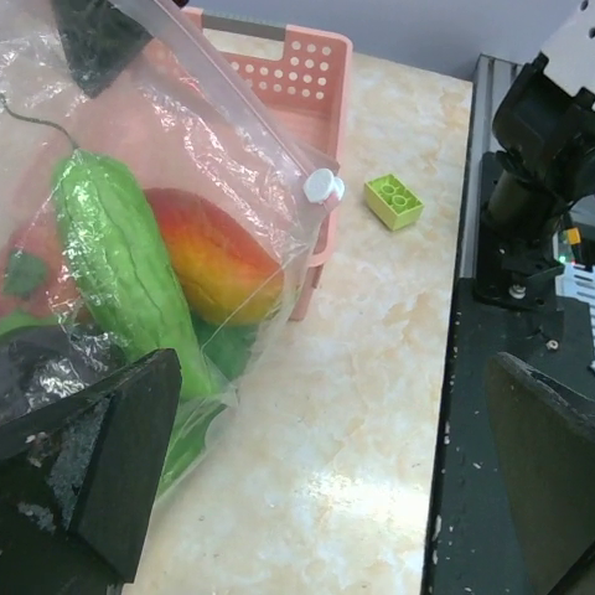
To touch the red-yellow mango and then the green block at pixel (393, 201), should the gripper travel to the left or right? right
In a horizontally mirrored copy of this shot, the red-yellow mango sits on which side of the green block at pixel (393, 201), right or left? right
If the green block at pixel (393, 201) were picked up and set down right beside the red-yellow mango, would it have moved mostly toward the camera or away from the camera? toward the camera
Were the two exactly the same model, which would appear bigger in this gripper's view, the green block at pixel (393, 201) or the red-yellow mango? the red-yellow mango
